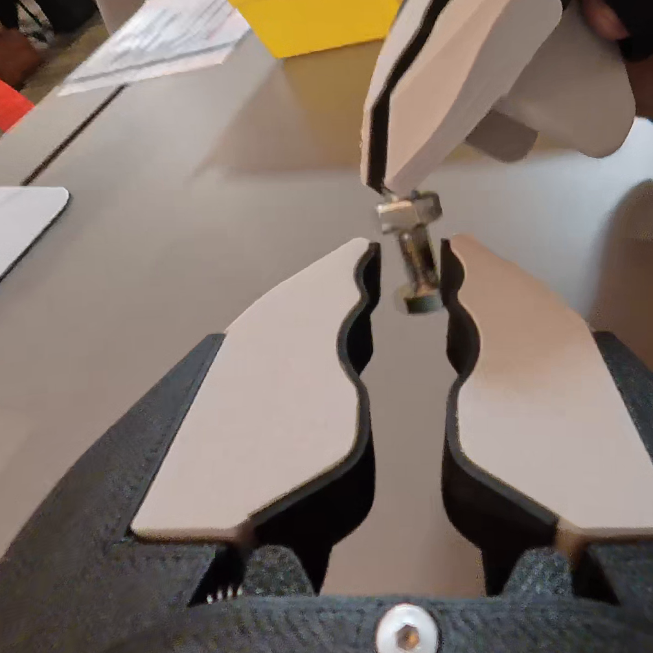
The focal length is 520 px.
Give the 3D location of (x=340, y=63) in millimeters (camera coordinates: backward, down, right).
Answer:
(-389, -203, 13)

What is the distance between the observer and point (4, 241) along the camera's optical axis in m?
0.472

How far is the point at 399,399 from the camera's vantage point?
0.206m

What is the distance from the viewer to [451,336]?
4.10 inches

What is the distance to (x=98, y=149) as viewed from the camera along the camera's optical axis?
0.510 metres

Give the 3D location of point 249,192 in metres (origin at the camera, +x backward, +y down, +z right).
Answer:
(-0.346, -0.088, -0.046)

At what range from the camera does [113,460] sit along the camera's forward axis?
8.0 cm

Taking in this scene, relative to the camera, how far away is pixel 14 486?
293mm

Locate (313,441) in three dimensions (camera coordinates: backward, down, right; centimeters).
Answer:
(-7.8, 1.6, -0.1)

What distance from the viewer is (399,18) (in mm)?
150

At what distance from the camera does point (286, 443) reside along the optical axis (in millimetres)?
78

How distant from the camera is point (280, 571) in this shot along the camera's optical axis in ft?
0.206

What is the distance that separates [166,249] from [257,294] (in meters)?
0.100
